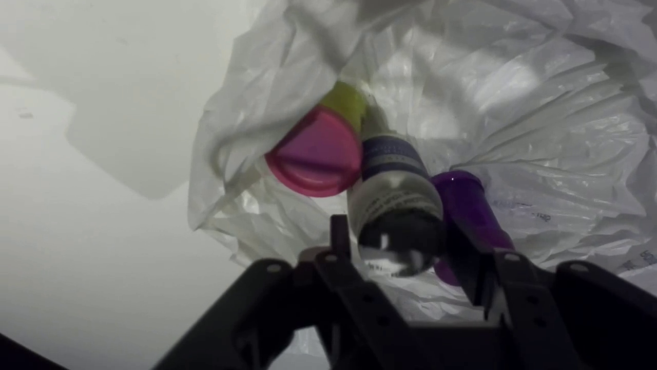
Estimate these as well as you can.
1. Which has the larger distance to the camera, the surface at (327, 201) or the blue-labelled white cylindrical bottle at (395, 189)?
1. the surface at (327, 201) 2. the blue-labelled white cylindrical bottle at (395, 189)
1
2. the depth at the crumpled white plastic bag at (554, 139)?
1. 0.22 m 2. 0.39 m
1
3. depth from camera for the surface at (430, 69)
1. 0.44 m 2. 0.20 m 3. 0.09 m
2
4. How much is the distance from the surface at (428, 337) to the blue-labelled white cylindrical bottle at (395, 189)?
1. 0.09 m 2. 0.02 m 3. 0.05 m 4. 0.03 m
1
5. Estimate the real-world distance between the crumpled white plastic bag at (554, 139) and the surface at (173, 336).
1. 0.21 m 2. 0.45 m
2
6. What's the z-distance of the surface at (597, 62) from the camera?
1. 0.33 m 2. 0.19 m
2
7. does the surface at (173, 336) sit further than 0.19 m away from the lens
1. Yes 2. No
1
